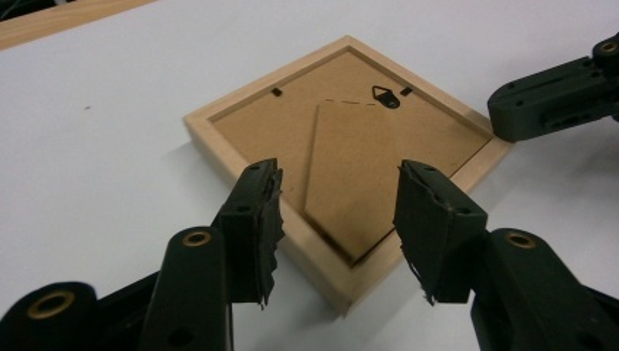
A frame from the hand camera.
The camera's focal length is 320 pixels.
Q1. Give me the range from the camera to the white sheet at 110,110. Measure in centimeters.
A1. The white sheet at 110,110 sits about 20.7 cm away.

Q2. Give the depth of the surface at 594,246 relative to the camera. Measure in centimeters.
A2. Estimated at 15.6 cm.

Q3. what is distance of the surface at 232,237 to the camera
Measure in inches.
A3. Close to 2.9 in.

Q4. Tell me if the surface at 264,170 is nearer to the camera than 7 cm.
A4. Nope.

